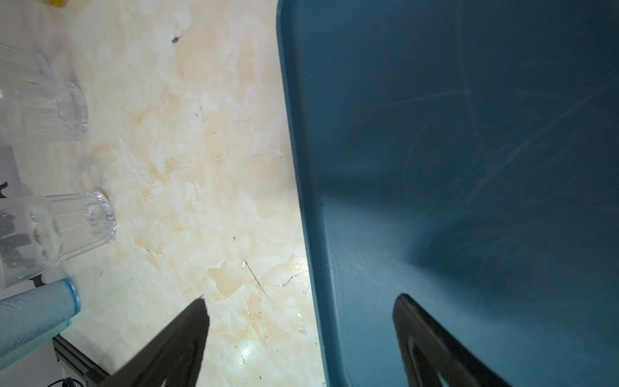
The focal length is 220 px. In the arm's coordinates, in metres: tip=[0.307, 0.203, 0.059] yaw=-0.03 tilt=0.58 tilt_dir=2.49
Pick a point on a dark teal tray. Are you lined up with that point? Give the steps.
Dark teal tray: pixel (452, 104)
Spot straight below the gripper: (339, 263)
Offset right in the image ≈ 0.052 m
Offset up in the image ≈ 0.085 m
Image right, in the arm's axes = (cos(yaw), sin(yaw)) = (cos(-0.03), sin(-0.03)) = (1.000, -0.030)
Image up, in the arm's axes = (-sin(yaw), cos(yaw)) = (0.030, 1.000)
Move = offset right × image right + offset up × image up = 0.052 × (1.000, -0.030) + 0.085 × (0.030, 1.000) = (0.055, 0.083) m
New position = tip + move = (0.307, 0.203) + (0.055, 0.083) = (0.362, 0.286) m
Length of the move = √(0.055² + 0.083²) = 0.100 m
Lined up (within 0.02 m)? 0.100 ≥ 0.02, so no
